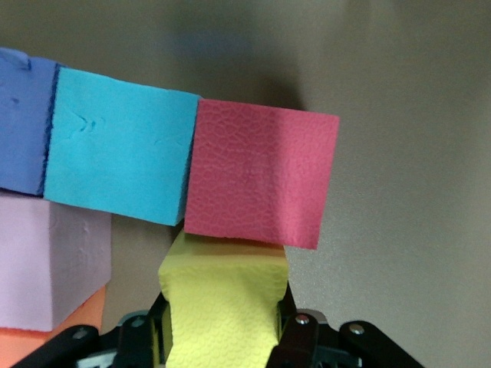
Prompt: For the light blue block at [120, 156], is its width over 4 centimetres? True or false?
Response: True

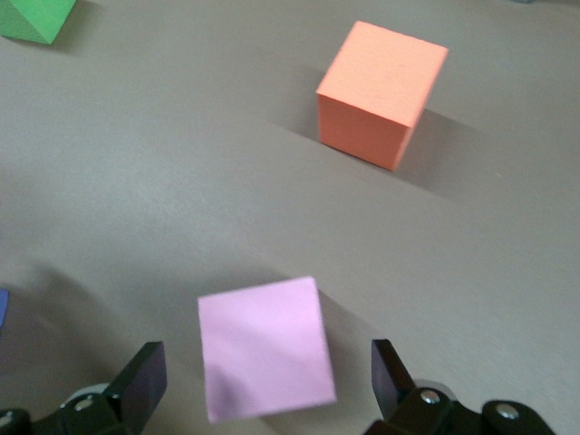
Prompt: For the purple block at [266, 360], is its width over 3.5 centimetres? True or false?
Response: True

